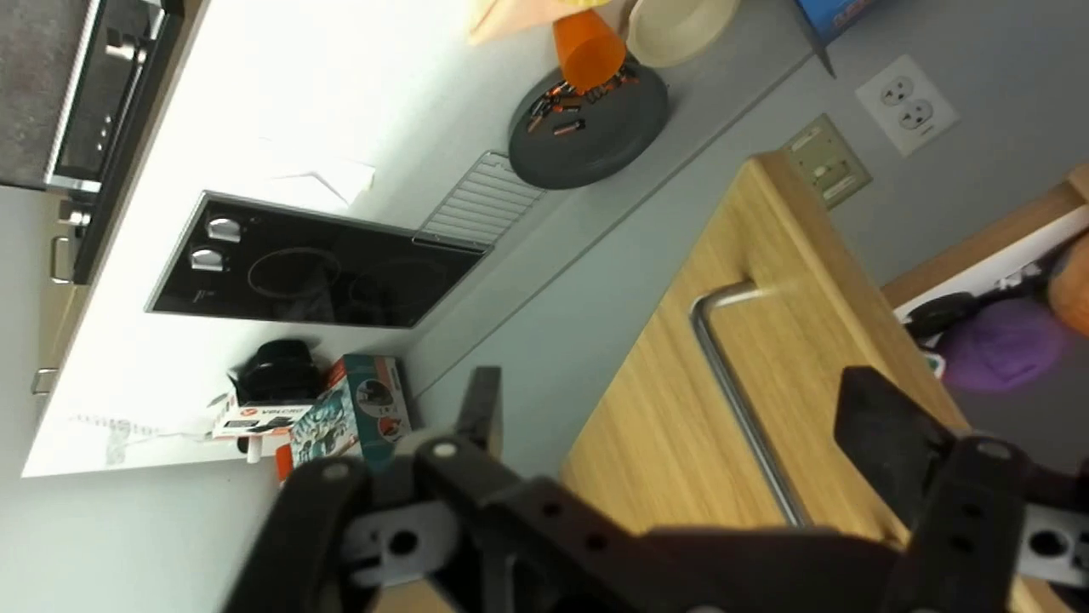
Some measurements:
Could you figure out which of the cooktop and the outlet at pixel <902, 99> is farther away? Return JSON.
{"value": "cooktop"}
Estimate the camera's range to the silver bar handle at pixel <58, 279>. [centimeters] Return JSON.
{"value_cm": 123.0}
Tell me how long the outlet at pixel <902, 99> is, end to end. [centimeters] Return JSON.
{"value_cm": 10.8}
